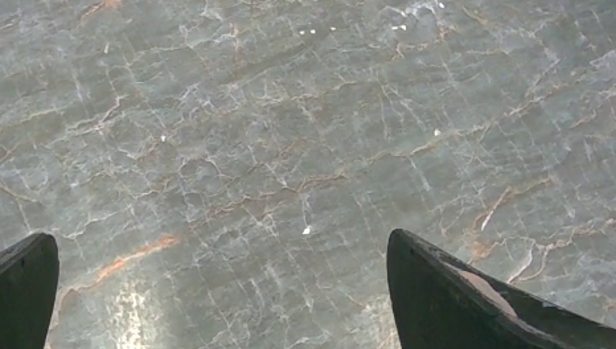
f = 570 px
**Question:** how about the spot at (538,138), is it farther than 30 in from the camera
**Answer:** no

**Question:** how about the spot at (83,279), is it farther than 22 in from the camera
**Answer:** no

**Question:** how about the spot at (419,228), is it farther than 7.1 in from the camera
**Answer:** yes

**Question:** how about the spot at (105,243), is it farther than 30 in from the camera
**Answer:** no

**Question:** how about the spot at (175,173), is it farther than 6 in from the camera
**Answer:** yes

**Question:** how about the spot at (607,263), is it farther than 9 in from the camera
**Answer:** yes

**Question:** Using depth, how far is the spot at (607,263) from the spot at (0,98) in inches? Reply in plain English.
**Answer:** The distance is about 15.5 in.

